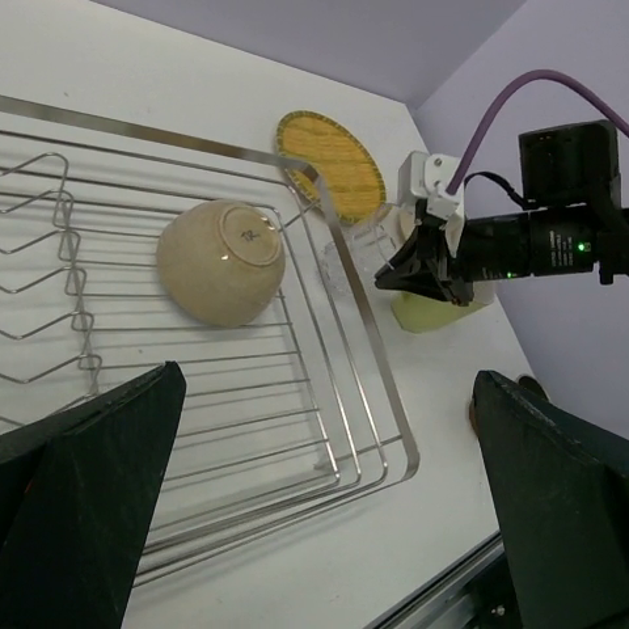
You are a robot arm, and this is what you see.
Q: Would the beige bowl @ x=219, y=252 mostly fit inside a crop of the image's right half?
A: no
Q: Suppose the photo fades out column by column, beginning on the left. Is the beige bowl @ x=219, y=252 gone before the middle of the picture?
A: yes
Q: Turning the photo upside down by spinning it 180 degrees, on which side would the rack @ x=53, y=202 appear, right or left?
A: right
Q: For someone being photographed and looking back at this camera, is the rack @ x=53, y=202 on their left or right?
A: right
